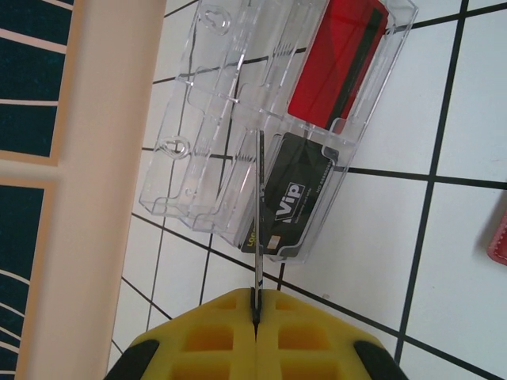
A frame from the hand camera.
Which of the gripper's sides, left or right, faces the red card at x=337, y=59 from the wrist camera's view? Right
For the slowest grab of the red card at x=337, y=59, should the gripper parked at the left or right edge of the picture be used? Left
